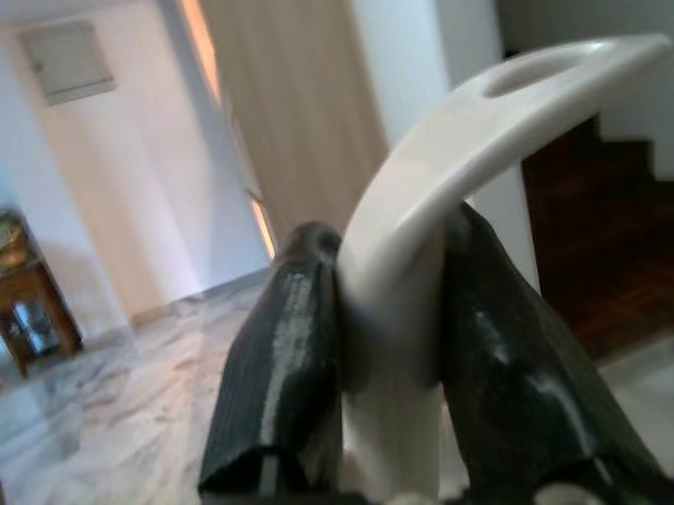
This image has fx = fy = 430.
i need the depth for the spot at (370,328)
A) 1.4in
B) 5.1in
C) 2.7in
C) 2.7in
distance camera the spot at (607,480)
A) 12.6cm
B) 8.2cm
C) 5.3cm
B) 8.2cm
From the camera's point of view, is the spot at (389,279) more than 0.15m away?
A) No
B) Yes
A) No
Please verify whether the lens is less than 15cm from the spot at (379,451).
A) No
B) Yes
B) Yes
